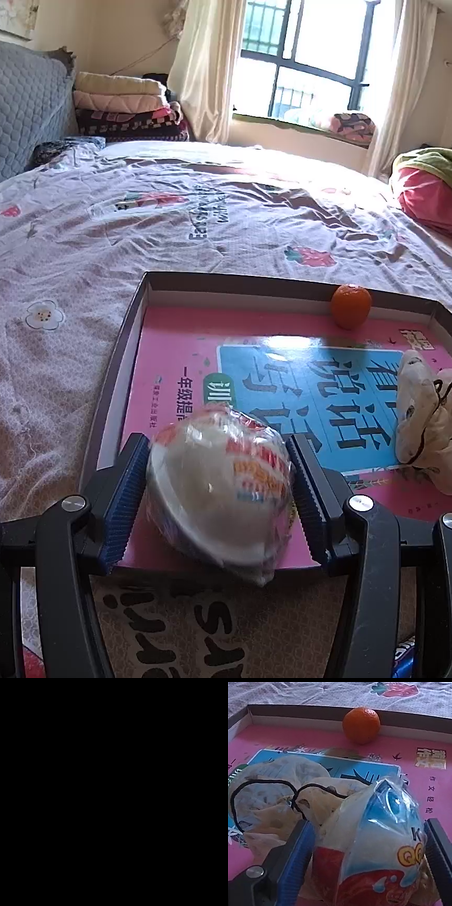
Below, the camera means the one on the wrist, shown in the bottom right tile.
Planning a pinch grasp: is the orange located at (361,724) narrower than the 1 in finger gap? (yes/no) no
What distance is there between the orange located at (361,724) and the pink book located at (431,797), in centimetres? ~10.5 cm
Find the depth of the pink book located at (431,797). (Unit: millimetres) ~197 mm
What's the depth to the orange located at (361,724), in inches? ~9.8 in
